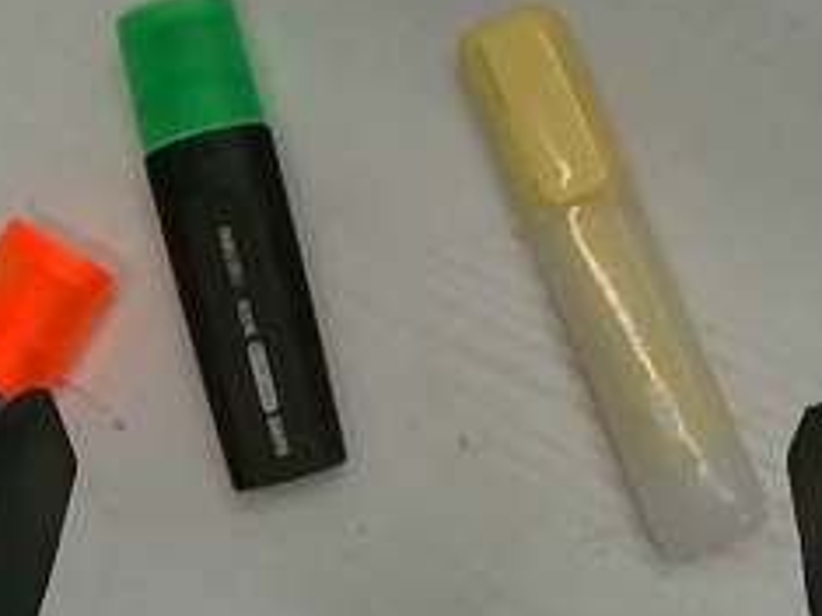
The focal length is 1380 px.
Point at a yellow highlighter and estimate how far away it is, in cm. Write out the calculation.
Pixel: (641, 358)
Endpoints: (503, 19), (719, 543)
Size in pixels = √((719 - 503)² + (543 - 19)²) = 567 px
Real size ≈ 11.5 cm
Distance from the camera = focal length · real size / size in pixels = 1380 · 11.5 / 567 = 28.0 cm
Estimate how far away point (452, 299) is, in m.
0.290
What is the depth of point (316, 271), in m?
0.292
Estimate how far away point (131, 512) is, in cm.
28.4
